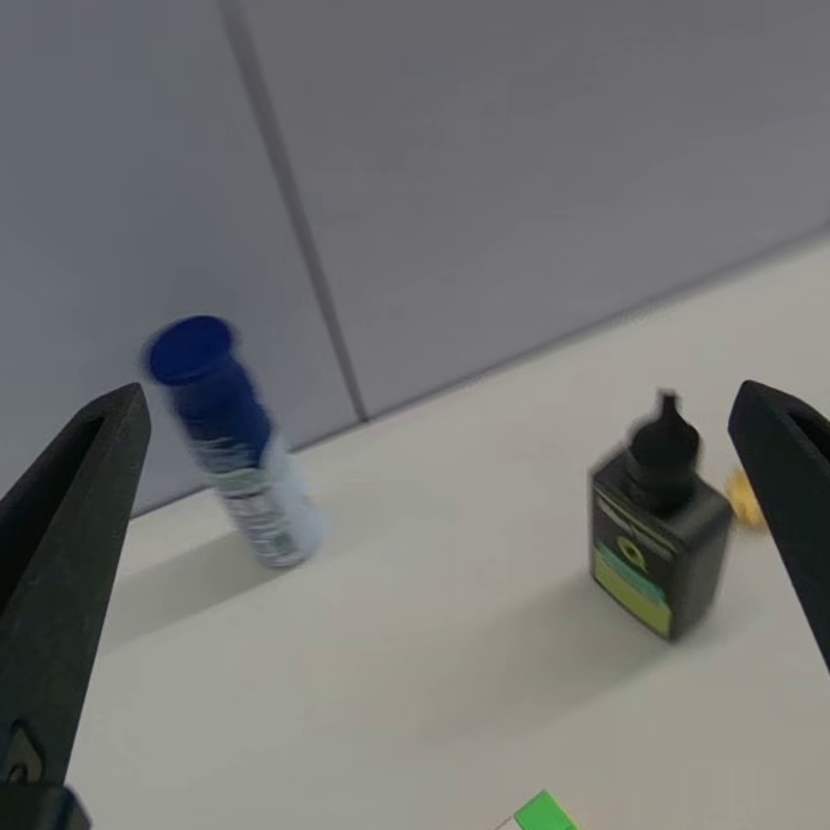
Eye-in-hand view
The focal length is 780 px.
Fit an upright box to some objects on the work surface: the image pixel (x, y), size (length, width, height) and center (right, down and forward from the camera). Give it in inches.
- black bottle: [659, 533]; [2.5, 1.5, 5.7]; [4.8, 2.5, 15.5] in
- blue and white bottle: [230, 435]; [1.8, 1.7, 7.1]; [-3.8, 1.2, 17.9] in

